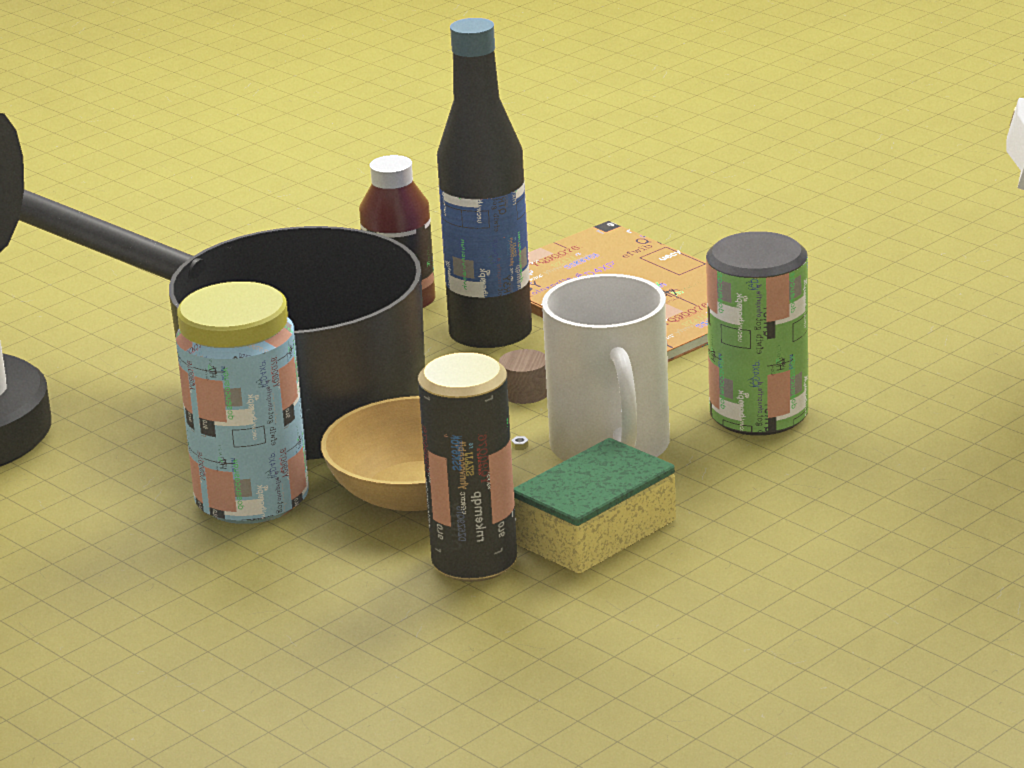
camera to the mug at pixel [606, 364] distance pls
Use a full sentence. The mug at pixel [606, 364] sits 1.86 m from the camera.
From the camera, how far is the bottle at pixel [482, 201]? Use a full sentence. The bottle at pixel [482, 201] is at a depth of 2.00 m.
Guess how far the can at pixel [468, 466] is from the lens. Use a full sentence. Looking through the camera, the can at pixel [468, 466] is about 1.73 m away.
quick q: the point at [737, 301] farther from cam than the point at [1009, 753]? yes
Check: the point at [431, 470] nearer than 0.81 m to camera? no
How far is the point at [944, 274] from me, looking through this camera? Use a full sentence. From where the picture was taken, the point at [944, 274] is about 2.13 m away.
